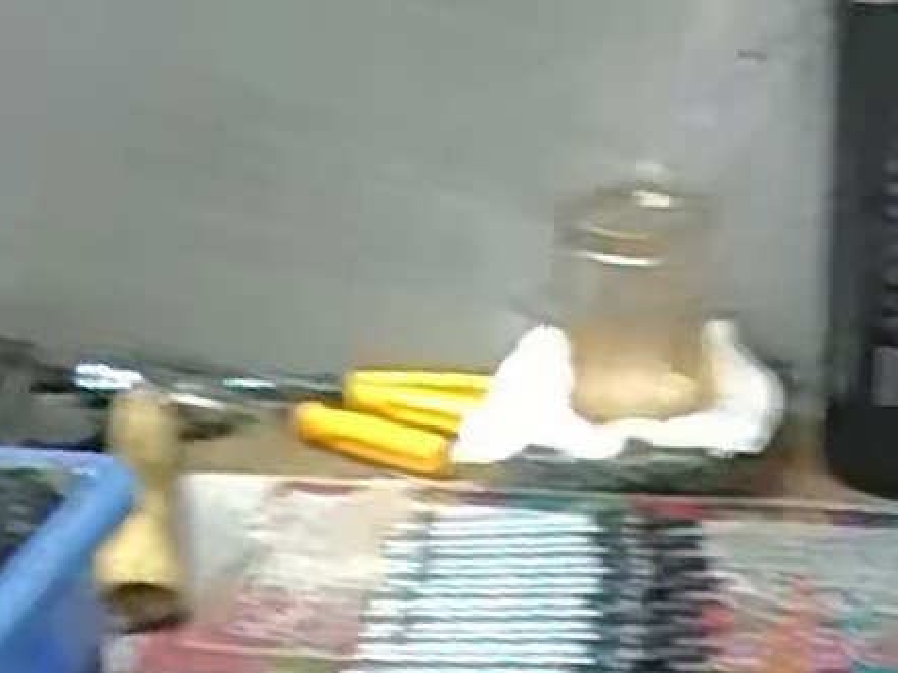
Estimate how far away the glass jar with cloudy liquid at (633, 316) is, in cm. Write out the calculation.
Endpoints: (631, 180), (633, 418)
Actual size ≈ 9.4 cm
Apparent size = √((633 − 631)² + (418 − 180)²) = 238 px
Focal length ≈ 1610 px
Distance = focal length × actual size / apparent size = 1610 × 9.4 / 238 = 63.6 cm
